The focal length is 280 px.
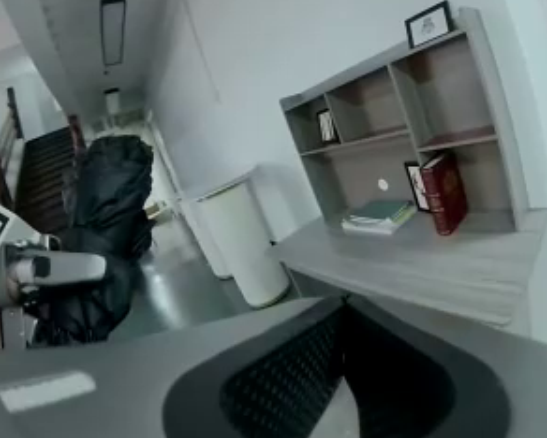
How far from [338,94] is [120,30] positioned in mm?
2312

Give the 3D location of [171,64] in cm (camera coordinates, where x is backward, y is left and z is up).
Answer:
(-282.3, 118.9, 161.3)

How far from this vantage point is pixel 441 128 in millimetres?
766

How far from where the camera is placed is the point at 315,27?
992 mm

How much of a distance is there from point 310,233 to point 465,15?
1.06 meters

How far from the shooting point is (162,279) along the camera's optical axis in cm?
306.0

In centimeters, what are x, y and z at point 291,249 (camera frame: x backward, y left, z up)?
(-122.6, -7.3, -13.3)

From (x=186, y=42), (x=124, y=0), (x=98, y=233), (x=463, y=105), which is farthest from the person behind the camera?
(x=186, y=42)

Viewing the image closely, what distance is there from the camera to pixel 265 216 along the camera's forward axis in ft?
7.80

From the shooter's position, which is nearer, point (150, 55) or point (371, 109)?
point (371, 109)

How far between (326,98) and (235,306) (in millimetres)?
1502

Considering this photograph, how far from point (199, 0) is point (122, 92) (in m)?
3.62

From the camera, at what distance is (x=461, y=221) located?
78.8cm

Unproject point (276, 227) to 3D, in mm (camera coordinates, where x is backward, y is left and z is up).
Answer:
(-2310, -20, -69)

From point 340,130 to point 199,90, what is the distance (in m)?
1.87

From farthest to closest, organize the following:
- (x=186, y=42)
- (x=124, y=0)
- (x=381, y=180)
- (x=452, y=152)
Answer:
1. (x=186, y=42)
2. (x=124, y=0)
3. (x=381, y=180)
4. (x=452, y=152)

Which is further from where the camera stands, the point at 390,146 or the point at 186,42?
the point at 186,42

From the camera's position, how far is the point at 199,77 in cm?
228.6

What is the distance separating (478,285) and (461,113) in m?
0.52

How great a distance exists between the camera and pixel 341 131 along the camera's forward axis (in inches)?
39.76

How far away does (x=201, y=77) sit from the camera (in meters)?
2.26

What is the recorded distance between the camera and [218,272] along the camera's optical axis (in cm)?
244.0
